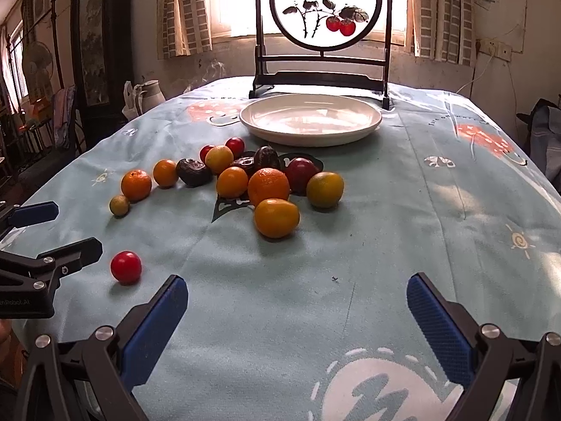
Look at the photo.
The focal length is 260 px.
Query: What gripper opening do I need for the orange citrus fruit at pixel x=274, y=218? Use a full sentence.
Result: Side to side, the width of the orange citrus fruit at pixel x=274, y=218 is about 1.7 inches.
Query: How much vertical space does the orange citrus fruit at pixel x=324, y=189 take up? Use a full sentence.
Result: As it sits, the orange citrus fruit at pixel x=324, y=189 is 1.1 inches tall.
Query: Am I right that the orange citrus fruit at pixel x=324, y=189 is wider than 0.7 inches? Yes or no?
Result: yes
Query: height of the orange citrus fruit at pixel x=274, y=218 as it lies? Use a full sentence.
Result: As it sits, the orange citrus fruit at pixel x=274, y=218 is 1.1 inches tall.
